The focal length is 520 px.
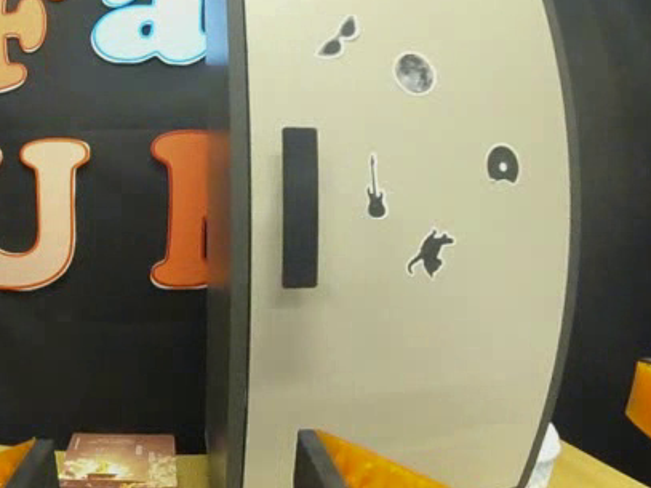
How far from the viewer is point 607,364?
1155 mm

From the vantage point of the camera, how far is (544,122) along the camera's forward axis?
515 mm

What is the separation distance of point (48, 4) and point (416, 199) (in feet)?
2.764

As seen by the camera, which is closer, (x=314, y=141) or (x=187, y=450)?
(x=314, y=141)

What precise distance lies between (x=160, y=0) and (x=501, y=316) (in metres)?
0.868

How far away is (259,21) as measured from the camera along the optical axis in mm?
425

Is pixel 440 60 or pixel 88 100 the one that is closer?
pixel 440 60

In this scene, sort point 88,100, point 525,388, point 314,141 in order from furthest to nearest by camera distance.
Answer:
point 88,100 > point 525,388 > point 314,141

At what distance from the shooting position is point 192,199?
34.75 inches

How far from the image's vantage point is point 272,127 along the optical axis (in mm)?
436

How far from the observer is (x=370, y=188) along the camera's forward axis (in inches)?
18.21

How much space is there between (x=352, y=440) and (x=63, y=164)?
712 millimetres

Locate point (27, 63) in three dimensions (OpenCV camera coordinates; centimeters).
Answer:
(-54.1, -39.0, 79.8)

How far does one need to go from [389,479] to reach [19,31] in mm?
1034

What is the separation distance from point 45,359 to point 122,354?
0.491ft

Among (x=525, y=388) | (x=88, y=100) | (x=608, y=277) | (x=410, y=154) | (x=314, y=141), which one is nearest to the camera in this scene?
(x=314, y=141)

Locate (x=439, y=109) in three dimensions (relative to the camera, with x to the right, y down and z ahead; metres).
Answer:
(0.115, -0.141, 0.477)

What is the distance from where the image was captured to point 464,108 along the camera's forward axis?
0.485 metres

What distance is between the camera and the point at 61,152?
82.1 centimetres

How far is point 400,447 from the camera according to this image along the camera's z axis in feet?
1.664

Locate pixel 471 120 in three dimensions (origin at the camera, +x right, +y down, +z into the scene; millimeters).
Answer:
(150, -132, 488)

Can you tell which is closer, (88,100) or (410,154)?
(410,154)

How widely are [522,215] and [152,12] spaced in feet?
2.601
